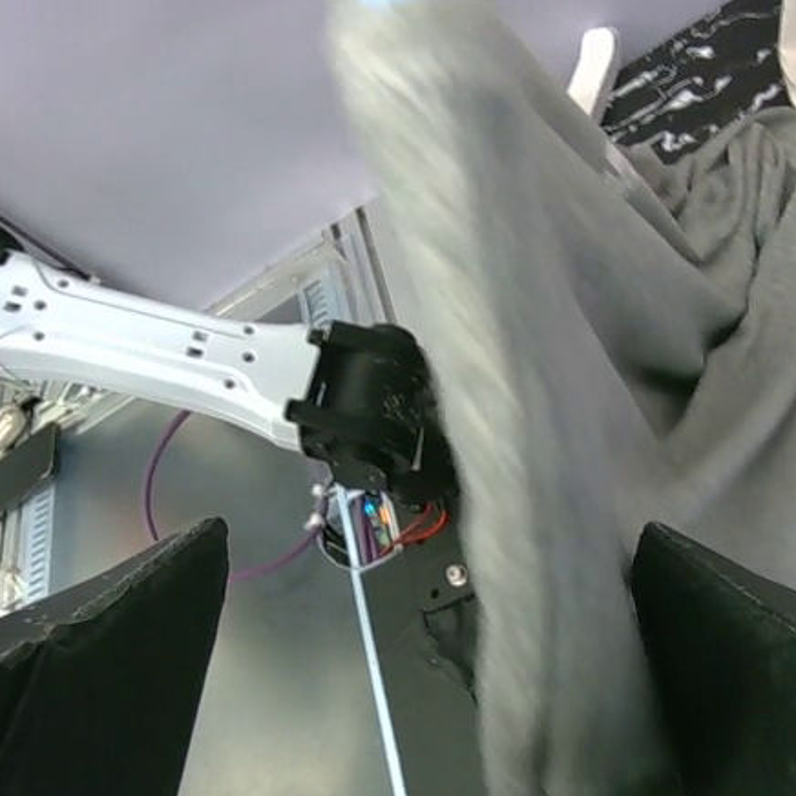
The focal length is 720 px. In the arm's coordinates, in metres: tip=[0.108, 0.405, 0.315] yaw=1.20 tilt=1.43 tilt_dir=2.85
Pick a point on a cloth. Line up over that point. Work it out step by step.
Cloth: pixel (745, 345)
Going straight down, the gripper lands at: (695, 732)
Error right in the picture ≈ 0.073 m
Error up in the picture ≈ 0.177 m
Picture right, in the arm's axes = (cos(yaw), sin(yaw)) = (cos(1.20), sin(1.20)) = (0.362, 0.932)
Picture up, in the arm's axes = (-sin(yaw), cos(yaw)) = (-0.932, 0.362)
Move = error right × picture right + error up × picture up = 0.073 × (0.362, 0.932) + 0.177 × (-0.932, 0.362) = (-0.139, 0.132) m
Target = tip + move = (0.108, 0.405) + (-0.139, 0.132) = (-0.031, 0.537) m
Distance to move = √((-0.139)² + 0.132²) = 0.192 m
Already lined up (within 0.02 m)? 0.192 ≥ 0.02, so no
